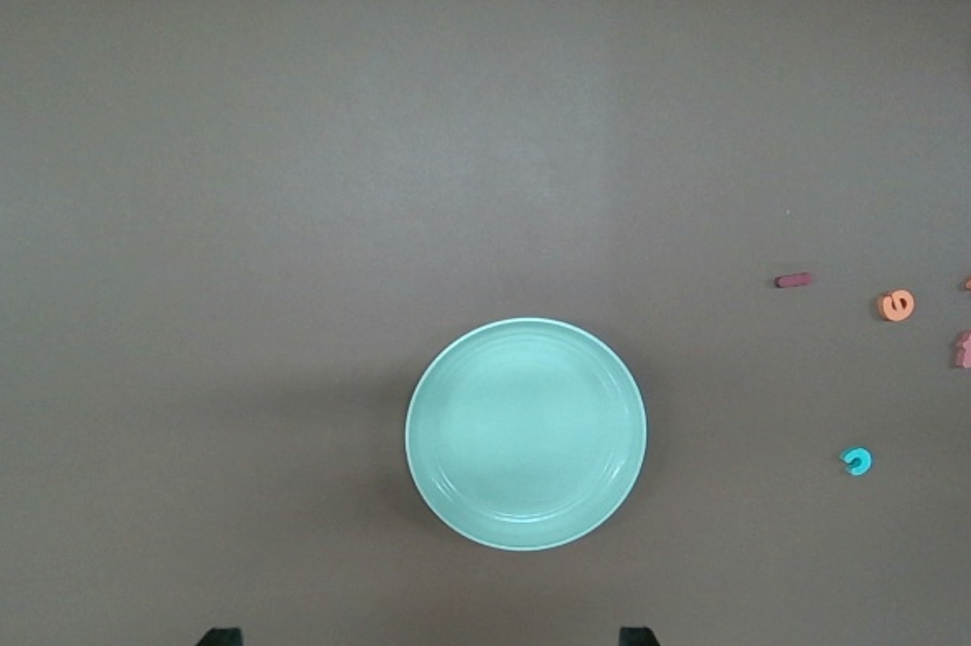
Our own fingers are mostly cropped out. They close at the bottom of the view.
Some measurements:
EE-frame vertical error the pale mint-green plate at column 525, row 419 - Up by 0.014 metres.
the pale mint-green plate forward offset from fingertips along the approach axis - 0.376 metres.
the pale mint-green plate L-R distance from jaws - Right by 0.053 metres.
